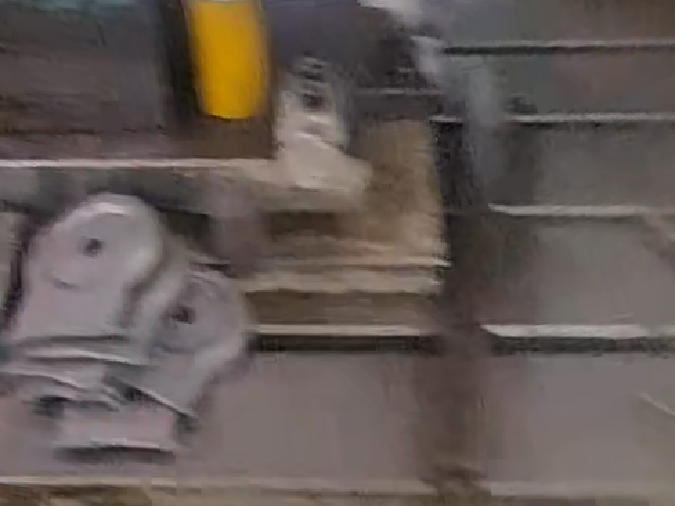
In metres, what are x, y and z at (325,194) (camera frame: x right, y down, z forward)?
(-0.008, -0.040, 0.634)

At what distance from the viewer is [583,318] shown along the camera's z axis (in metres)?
0.716

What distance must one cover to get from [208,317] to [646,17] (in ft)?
2.173

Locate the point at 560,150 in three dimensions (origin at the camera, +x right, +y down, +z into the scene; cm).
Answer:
(20.0, -9.2, 84.4)

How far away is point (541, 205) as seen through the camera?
79.9 cm

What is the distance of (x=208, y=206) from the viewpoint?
65.4 cm

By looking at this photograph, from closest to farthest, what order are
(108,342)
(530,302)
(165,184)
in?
1. (108,342)
2. (165,184)
3. (530,302)

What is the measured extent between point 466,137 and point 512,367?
10.26 inches

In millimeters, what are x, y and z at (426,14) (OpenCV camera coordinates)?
(99, -265, 1039)

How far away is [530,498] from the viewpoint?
616 mm

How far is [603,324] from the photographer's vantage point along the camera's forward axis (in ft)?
2.337

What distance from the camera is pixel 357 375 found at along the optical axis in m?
0.676

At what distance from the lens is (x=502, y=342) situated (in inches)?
27.68

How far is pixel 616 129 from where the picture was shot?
86.2 cm

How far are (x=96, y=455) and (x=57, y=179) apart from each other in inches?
7.69

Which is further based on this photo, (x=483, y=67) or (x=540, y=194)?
(x=483, y=67)

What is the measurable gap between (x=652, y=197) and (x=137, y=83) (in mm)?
442

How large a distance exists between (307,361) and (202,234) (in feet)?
0.404

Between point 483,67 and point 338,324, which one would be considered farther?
point 483,67

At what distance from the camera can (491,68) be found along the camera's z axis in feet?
3.100

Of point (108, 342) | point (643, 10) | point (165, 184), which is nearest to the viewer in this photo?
point (108, 342)

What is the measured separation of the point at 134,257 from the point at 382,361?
0.652ft

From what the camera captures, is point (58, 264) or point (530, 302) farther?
point (530, 302)
